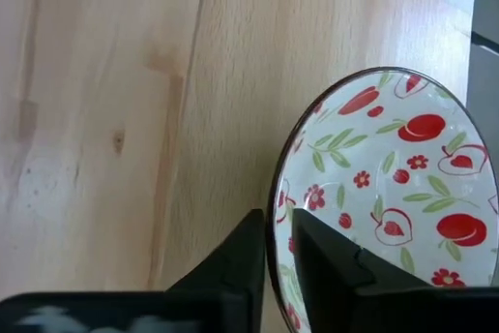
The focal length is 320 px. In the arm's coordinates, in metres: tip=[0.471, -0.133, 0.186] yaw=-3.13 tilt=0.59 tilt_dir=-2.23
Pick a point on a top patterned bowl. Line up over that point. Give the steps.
Top patterned bowl: pixel (384, 168)
Spot straight below the gripper: (185, 212)
Gap right in the picture ≈ 0.056 m
Gap up in the picture ≈ 0.024 m
Picture right, in the arm's axes = (cos(yaw), sin(yaw)) = (cos(-3.13), sin(-3.13)) = (-1.000, -0.012)
Picture up, in the arm's axes = (-sin(yaw), cos(yaw)) = (0.012, -1.000)
Move = gap right × picture right + gap up × picture up = 0.056 × (-1.000, -0.012) + 0.024 × (0.012, -1.000) = (-0.056, -0.025) m
New position = tip + move = (0.471, -0.133) + (-0.056, -0.025) = (0.415, -0.158) m
Distance to move = √((-0.056)² + (-0.025)²) = 0.061 m
Lined up before moving (within 0.02 m)? 0.061 ≥ 0.02, so no
